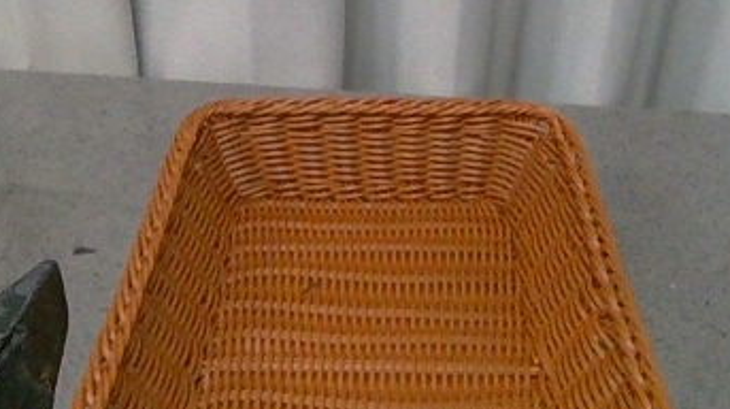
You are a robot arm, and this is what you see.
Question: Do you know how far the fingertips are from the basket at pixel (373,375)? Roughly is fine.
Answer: 35 cm

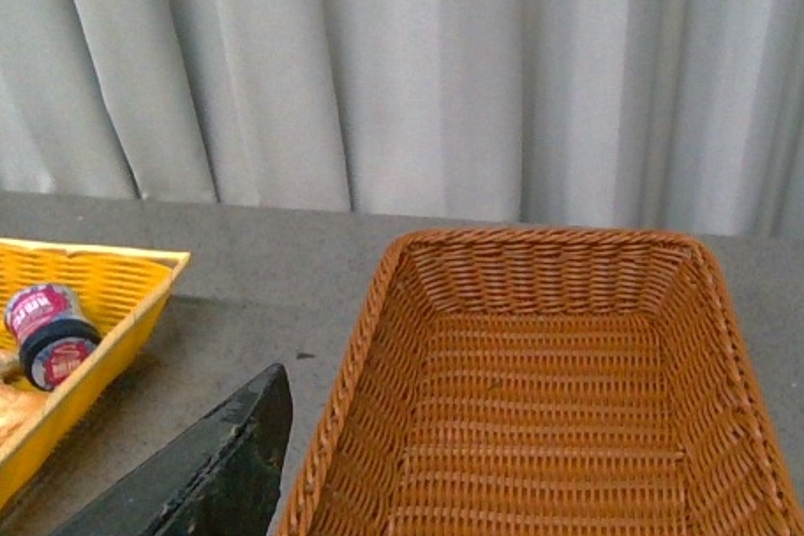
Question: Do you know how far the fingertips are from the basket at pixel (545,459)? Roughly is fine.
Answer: 35 cm

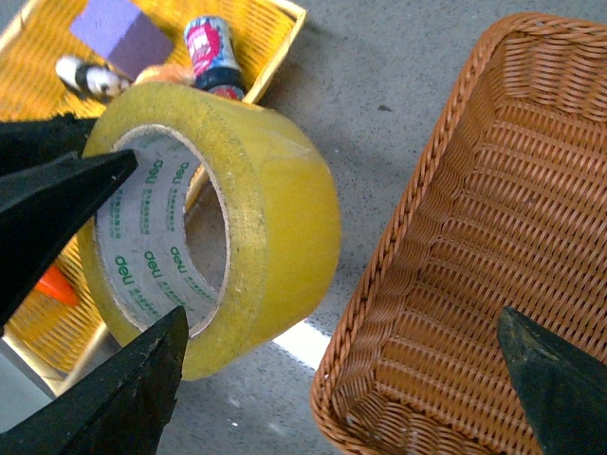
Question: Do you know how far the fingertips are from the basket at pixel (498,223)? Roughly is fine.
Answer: 26 cm

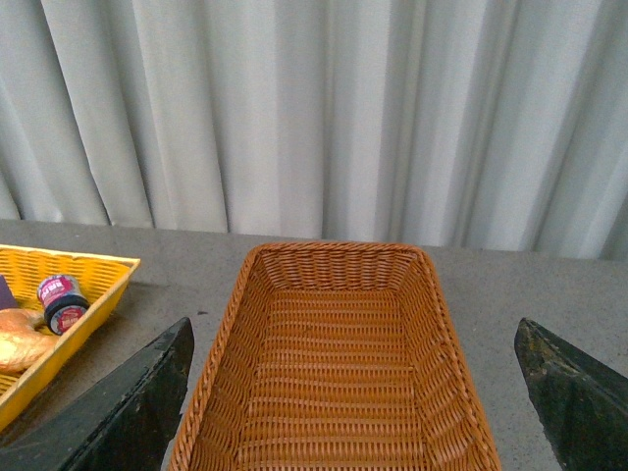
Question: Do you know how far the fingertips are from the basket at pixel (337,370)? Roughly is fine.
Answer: 35 cm

